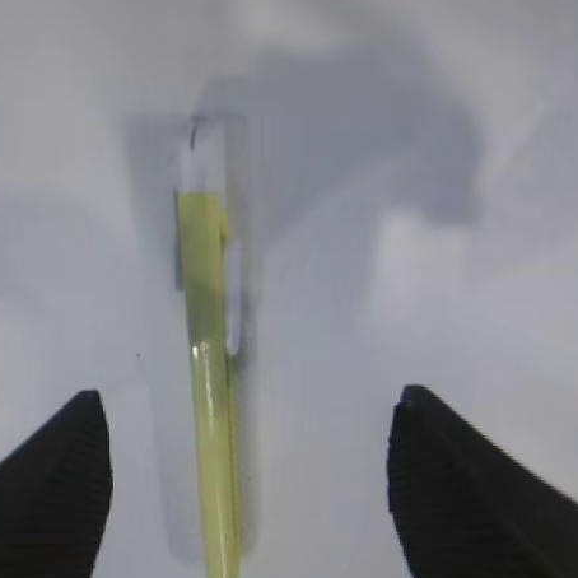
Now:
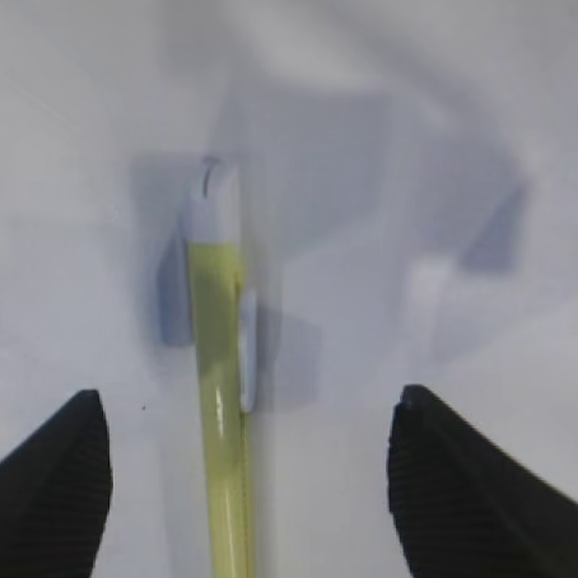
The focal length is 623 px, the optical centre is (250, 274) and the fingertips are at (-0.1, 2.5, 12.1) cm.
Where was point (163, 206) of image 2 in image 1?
[156, 161]
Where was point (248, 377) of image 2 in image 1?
[233, 324]
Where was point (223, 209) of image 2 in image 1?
[209, 160]
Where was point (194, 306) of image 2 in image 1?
[183, 253]
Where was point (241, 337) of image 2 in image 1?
[226, 287]
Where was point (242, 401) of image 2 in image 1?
[227, 346]
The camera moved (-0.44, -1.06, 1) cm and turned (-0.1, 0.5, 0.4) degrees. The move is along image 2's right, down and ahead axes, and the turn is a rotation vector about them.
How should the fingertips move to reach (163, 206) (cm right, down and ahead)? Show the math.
Same point in image 1: (156, 161)
Lens distortion: small
Without the rotation = (156, 161) rotated by (0.1, -0.5, -0.4) degrees = (150, 160)
Disparity in y = 160 − 206 = -46 px
Pixels from centre = 160 − 274 = -114 px
Depth = (focal length × move down − pixels from centre × move ahead) ÷ disparity = (623 × (-1.06) − (-114) × 1) ÷ (-46) = (-660.38 − (-114)) ÷ (-46) = -546.38 ÷ (-46) = 11.9 cm
Right of the camera = (x − centre x) × depth ÷ focal length = (163 − 250) × 11.9 ÷ 623 = -1.7 cm
Down from the camera = (y − centre y) × depth ÷ focal length = (206 − 274) × 11.9 ÷ 623 = -1.3 cm
From the fingertips = (right, down, depth) − fingertips = (-1.7, -1.3, 11.9) − (-0.1, 2.5, 12.1) = (-1.6, -3.8, -0.2) cm
Between the fingers? no
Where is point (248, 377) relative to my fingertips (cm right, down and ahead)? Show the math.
Same point in image 1: (233, 324)
Lens distortion: small
Without the rotation = (233, 324) rotated by (0.1, -0.5, -0.4) degrees = (228, 323)
Disparity in y = 323 − 377 = -54 px
Pixels from centre = 323 − 274 = 49 px
Depth = (focal length × move down − pixels from centre × move ahead) ÷ disparity = (623 × (-1.06) − 49 × 1) ÷ (-54) = (-660.38 − 49) ÷ (-54) = -709.38 ÷ (-54) = 13.1 cm
Right of the camera = (x − centre x) × depth ÷ focal length = (248 − 250) × 13.1 ÷ 623 = 0.0 cm
Down from the camera = (y − centre y) × depth ÷ focal length = (377 − 274) × 13.1 ÷ 623 = 2.2 cm
From the fingertips = (right, down, depth) − fingertips = (0.0, 2.2, 13.1) − (-0.1, 2.5, 12.1) = (0.1, -0.3, 1.0) cm
Between the fingers? maybe
